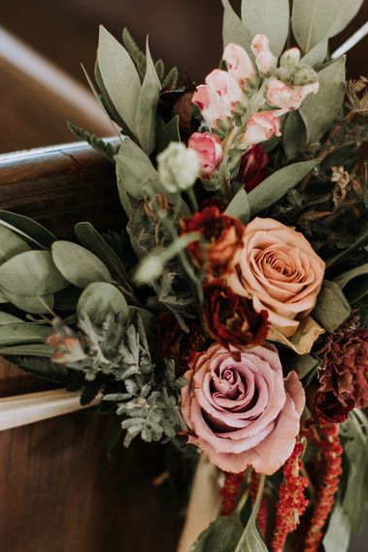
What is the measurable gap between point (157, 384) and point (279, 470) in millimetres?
174

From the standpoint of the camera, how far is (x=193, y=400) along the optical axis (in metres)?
0.70

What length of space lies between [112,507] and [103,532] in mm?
29

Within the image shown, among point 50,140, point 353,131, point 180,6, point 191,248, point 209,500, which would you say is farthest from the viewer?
point 180,6

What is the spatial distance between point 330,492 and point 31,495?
0.83 ft

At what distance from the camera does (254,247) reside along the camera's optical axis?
0.68m

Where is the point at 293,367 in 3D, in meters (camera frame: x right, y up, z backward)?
(0.08, -0.06, -0.74)

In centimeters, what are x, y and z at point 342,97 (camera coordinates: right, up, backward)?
(12, 13, -77)

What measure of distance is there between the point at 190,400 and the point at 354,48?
1.34 meters

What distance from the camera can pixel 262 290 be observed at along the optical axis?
67cm

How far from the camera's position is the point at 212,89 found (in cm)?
69

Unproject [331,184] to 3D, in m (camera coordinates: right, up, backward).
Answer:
(0.11, 0.07, -0.79)

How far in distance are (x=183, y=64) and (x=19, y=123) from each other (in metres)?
1.08

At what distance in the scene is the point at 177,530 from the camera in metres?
1.00

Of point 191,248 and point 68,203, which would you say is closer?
point 191,248

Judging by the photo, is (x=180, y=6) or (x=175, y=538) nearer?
(x=175, y=538)

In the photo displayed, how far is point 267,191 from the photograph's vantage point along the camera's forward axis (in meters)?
0.73

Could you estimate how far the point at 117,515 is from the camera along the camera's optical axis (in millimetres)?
953

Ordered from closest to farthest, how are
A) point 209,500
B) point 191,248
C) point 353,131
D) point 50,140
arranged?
point 191,248 → point 353,131 → point 209,500 → point 50,140

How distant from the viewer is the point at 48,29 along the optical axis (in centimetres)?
255

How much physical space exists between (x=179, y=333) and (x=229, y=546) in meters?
0.18

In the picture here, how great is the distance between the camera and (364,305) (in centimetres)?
74

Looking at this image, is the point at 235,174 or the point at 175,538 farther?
the point at 175,538
